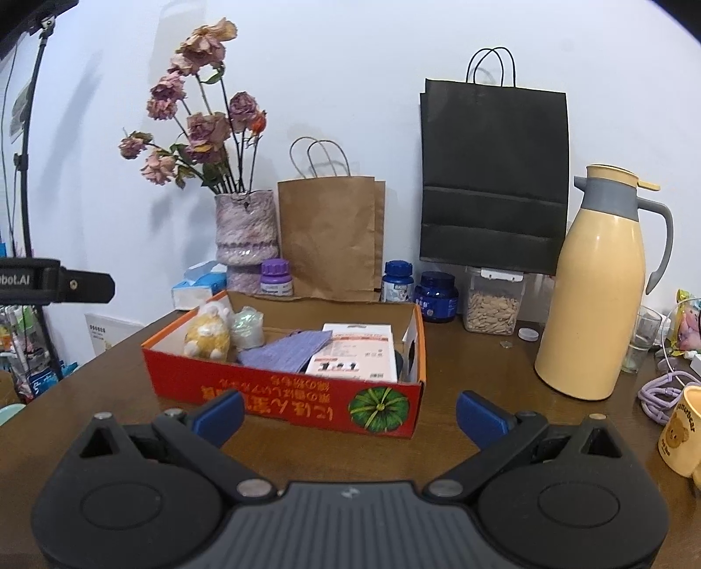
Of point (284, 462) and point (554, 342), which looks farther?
point (554, 342)

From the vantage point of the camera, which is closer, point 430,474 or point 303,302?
point 430,474

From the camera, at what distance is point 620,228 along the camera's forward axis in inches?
11.26

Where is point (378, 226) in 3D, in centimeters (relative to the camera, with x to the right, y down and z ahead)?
(5.1, -16.9, 60.2)

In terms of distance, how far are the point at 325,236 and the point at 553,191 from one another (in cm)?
41.4

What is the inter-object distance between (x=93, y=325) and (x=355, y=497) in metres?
1.41

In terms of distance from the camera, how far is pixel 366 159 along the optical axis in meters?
0.59

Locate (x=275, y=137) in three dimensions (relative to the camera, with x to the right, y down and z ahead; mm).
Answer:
(-163, -385, 615)

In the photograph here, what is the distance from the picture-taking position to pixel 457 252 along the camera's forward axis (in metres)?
0.51

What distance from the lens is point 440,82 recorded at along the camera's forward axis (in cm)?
42.7

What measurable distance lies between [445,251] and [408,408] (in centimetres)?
30.6

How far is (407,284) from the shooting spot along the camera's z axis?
60.7cm

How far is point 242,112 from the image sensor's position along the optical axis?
0.43m

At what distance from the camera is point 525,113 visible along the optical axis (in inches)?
15.58

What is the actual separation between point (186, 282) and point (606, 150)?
0.94 metres

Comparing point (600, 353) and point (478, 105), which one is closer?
point (600, 353)

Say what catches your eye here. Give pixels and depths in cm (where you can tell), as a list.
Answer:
- brown table (482, 377): 42.3 cm
- purple cable (657, 394)
- yellow thermos jug (600, 298): 31.3 cm
- red cardboard box (285, 403): 31.6 cm
- yellow cup (681, 431)
- glass (642, 346)

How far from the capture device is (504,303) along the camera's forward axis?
0.53m
